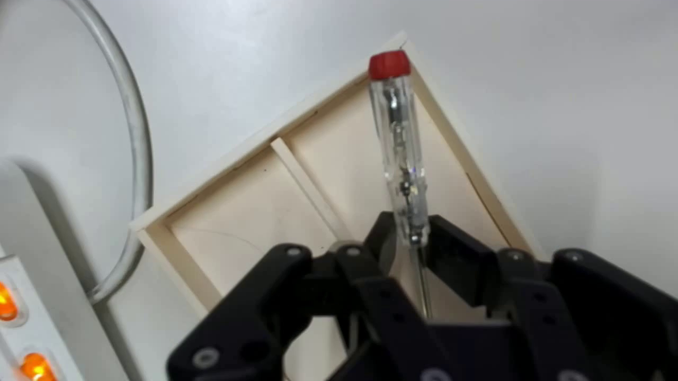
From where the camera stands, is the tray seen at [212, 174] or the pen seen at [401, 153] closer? The pen
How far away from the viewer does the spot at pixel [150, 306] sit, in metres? 0.248 m
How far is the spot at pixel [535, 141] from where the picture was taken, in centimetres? 24.2 cm
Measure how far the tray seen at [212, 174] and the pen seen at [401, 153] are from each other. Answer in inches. 4.5 in
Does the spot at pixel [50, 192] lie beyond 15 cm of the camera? Yes
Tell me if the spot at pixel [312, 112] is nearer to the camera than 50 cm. Yes
